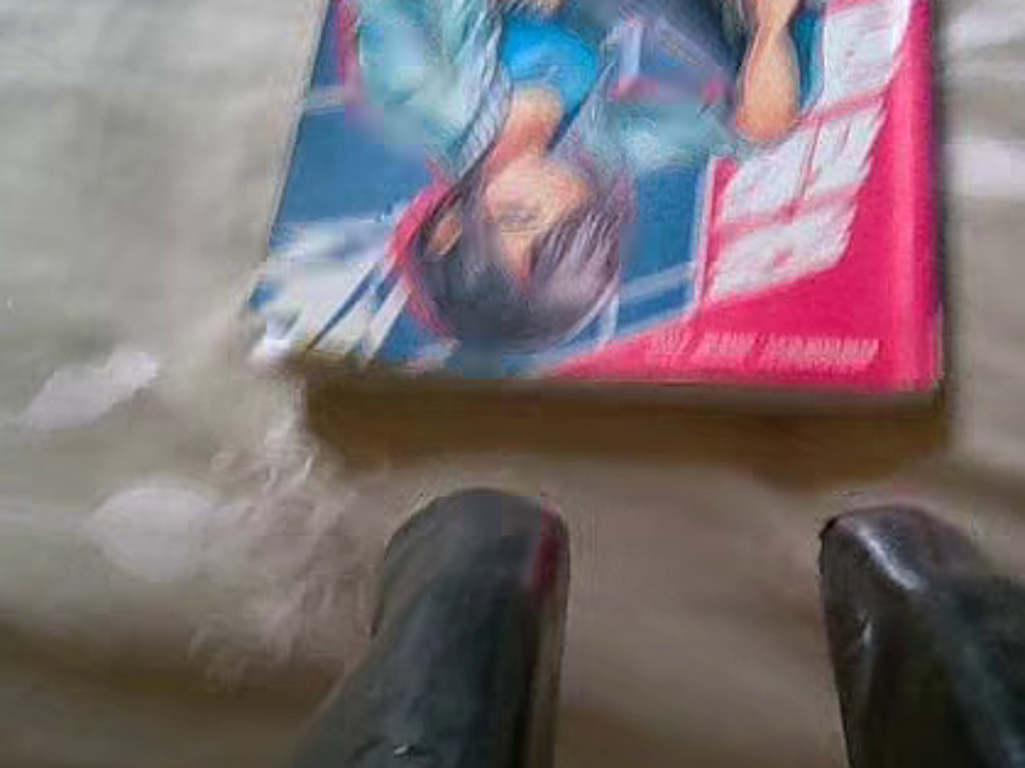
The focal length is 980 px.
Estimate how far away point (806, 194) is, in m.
0.225
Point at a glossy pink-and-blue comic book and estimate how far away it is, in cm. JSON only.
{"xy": [625, 140], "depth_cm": 23.5}
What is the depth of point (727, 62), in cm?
24.0
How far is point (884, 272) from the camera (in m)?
0.213
